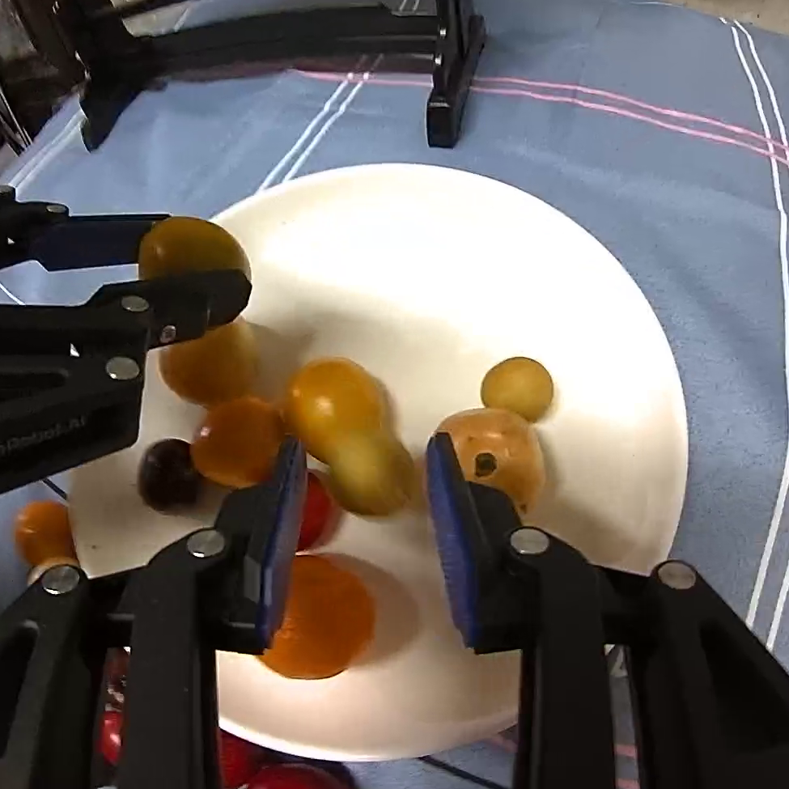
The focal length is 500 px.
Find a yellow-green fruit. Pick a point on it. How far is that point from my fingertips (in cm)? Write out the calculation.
Where the fingertips would meet: at (373, 460), depth ≈ 12.9 cm
Yellow-green fruit: at (517, 383), depth ≈ 17.8 cm
Ahead = object depth − fingertip depth = 17.8 − 12.9 = 4.9 cm
Right of the fingertips ≈ 5.4 cm
Down from the fingertips ≈ -1.4 cm
Distance = √(ahead² + right² + down²) = √(4.9² + 5.4² + (-1.4)²) = 7.4 cm
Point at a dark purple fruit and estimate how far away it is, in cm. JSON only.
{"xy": [166, 475], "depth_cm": 18.2}
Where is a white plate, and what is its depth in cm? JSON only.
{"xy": [426, 274], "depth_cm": 22.9}
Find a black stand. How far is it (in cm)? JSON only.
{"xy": [121, 62], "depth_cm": 39.7}
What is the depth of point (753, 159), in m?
0.216
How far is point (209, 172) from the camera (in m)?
0.321
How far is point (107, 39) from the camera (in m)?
0.377
